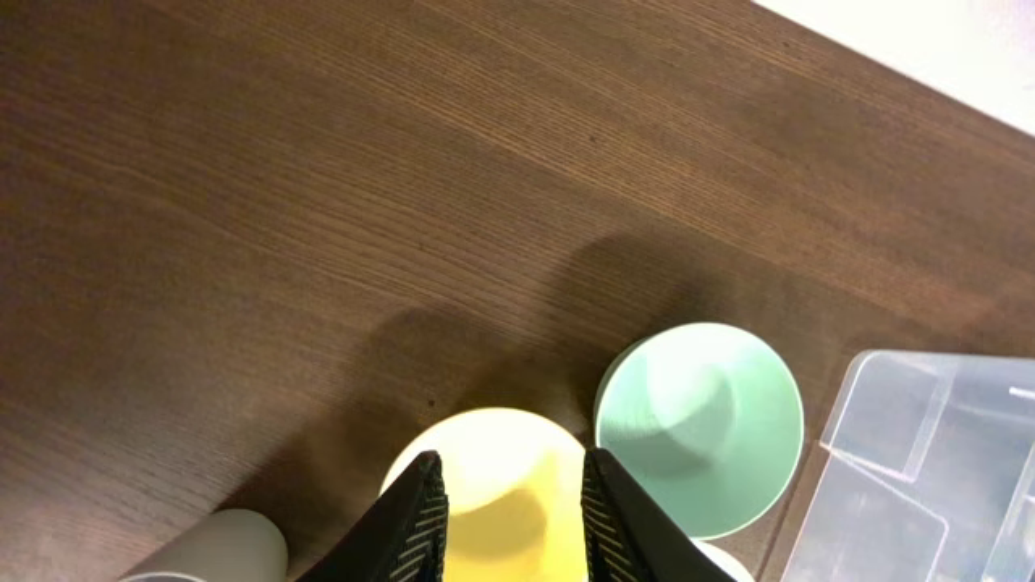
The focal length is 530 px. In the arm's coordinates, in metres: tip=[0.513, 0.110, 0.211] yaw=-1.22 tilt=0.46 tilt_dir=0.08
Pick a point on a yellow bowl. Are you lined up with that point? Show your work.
Yellow bowl: pixel (511, 455)
Going straight down, the gripper lands at: (467, 344)
Gap right in the picture ≈ 0.027 m
Gap up in the picture ≈ -0.066 m
Picture right, in the arm's axes = (cos(yaw), sin(yaw)) = (cos(-1.22), sin(-1.22)) = (0.344, -0.939)
Picture up, in the arm's axes = (-sin(yaw), cos(yaw)) = (0.939, 0.344)
Move = gap right × picture right + gap up × picture up = 0.027 × (0.344, -0.939) + (-0.066) × (0.939, 0.344) = (-0.053, -0.048) m
Target = tip + move = (0.513, 0.110) + (-0.053, -0.048) = (0.460, 0.062) m
Length of the move = √((-0.053)² + (-0.048)²) = 0.072 m
Lined up (within 0.02 m)? 0.072 ≥ 0.02, so no
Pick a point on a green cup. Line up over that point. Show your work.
Green cup: pixel (699, 401)
Going straight down, the gripper lands at: (467, 344)
Gap right in the picture ≈ 0.146 m
Gap up in the picture ≈ -0.037 m
Picture right, in the arm's axes = (cos(yaw), sin(yaw)) = (cos(-1.22), sin(-1.22)) = (0.344, -0.939)
Picture up, in the arm's axes = (-sin(yaw), cos(yaw)) = (0.939, 0.344)
Move = gap right × picture right + gap up × picture up = 0.146 × (0.344, -0.939) + (-0.037) × (0.939, 0.344) = (0.015, -0.150) m
Target = tip + move = (0.513, 0.110) + (0.015, -0.150) = (0.528, -0.040) m
Length of the move = √(0.015² + (-0.150)²) = 0.151 m
Lined up already (within 0.02 m)? 0.151 ≥ 0.02, so no
